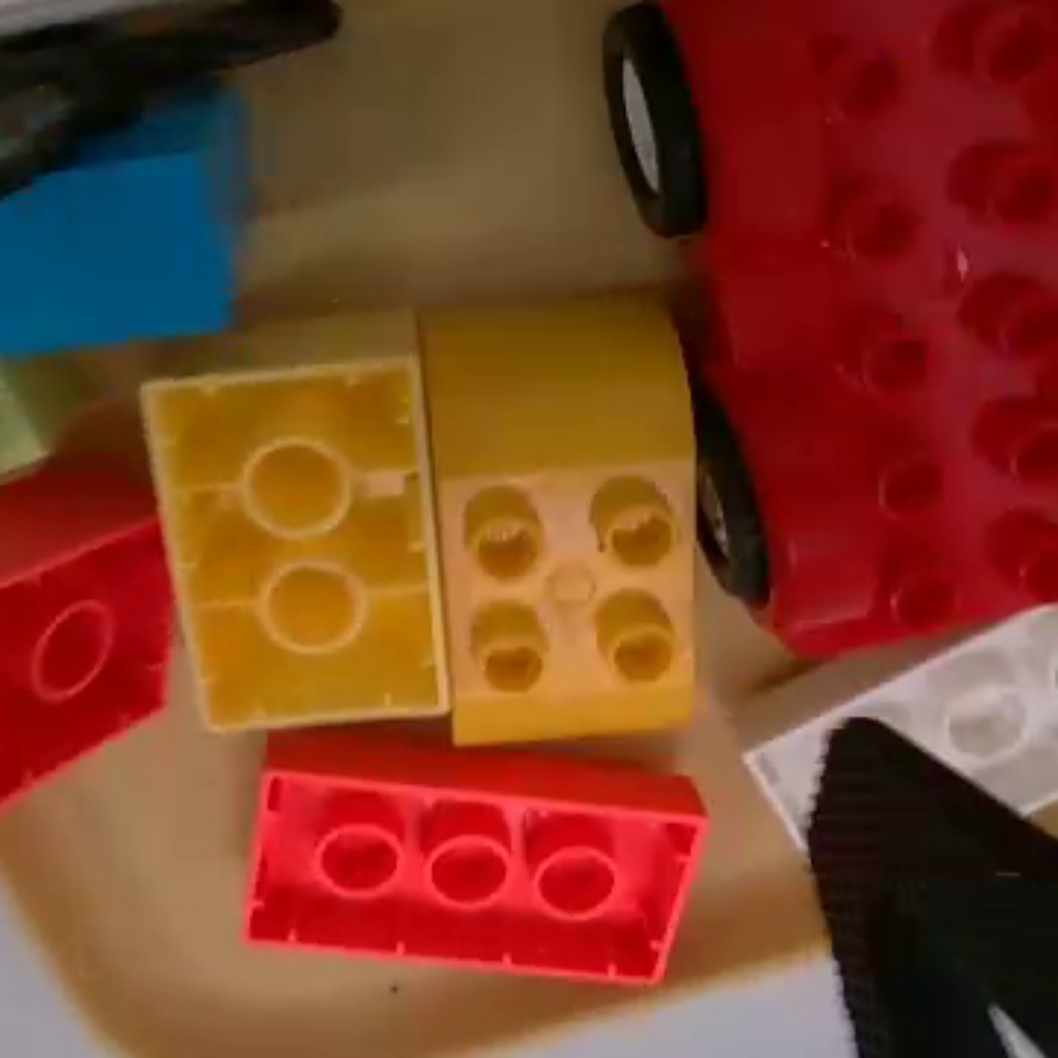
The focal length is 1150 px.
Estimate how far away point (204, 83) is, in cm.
14.1
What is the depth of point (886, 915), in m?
0.082
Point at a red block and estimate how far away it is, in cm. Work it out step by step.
Location: (477, 865)
Opposite edges: (256, 827), (694, 876)
Apparent span = sqrt((694 - 256)^2 + (876 - 827)^2) = 441 px
Actual span ≈ 6.5 cm
Distance from the camera = focal length * actual span / apparent span = 1150 * 6.5 / 441 = 17.0 cm
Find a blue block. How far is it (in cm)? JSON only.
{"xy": [74, 248], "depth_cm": 11.9}
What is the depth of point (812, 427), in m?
0.133
